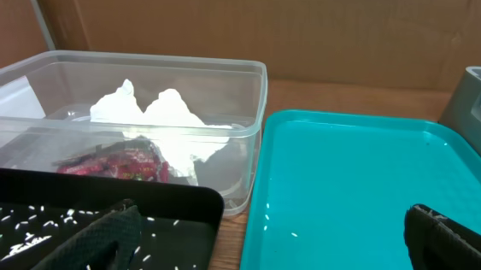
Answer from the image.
What is the projected distance from the fingertips to the black tray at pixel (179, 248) along the approach direction?

10.7 cm

To point the jaws dead-on at the black tray, how much should they move horizontally and vertically in the gripper's frame?

Left by 8.8 cm, then down by 15.2 cm

